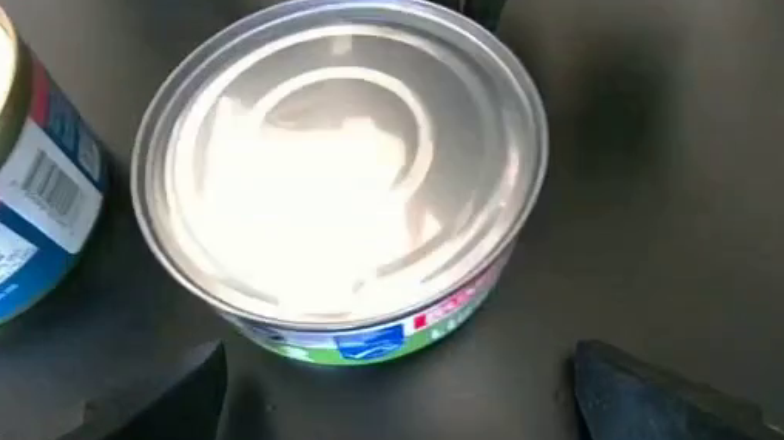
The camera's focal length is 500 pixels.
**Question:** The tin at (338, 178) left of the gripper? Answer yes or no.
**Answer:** Yes

